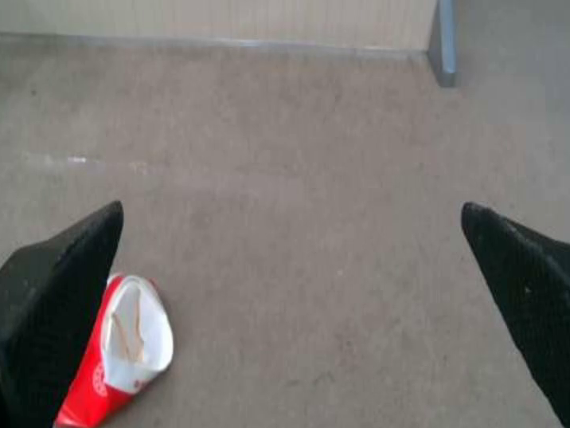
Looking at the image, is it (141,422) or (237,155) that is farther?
(237,155)

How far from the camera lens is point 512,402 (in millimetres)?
436

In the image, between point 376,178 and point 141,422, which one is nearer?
point 141,422

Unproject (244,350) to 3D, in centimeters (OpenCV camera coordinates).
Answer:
(-5.0, 12.2, 46.0)

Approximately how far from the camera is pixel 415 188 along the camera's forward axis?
26.52 inches

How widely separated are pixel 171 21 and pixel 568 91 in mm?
979

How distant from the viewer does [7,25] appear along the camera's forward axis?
3.322 ft

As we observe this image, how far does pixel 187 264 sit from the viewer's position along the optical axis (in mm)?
542

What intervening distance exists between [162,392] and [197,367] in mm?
43

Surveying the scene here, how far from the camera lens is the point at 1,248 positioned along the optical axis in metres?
0.546

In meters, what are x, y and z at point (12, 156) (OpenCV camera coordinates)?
(-0.511, -0.080, 0.686)

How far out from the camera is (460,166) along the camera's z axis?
72.0 cm

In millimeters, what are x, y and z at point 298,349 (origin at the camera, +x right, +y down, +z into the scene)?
(15, 121, 464)

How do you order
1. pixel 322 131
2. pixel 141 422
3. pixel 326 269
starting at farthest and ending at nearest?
pixel 322 131 > pixel 326 269 > pixel 141 422

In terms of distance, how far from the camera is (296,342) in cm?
47.0

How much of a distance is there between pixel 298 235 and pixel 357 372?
0.189m

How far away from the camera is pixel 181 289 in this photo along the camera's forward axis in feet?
1.682

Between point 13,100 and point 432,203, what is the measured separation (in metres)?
0.876

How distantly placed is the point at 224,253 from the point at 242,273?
41mm

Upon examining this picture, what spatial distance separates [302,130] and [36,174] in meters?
0.498

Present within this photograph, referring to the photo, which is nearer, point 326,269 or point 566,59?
point 326,269

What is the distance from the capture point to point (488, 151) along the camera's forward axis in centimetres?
75.4

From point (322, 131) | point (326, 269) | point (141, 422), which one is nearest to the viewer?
point (141, 422)
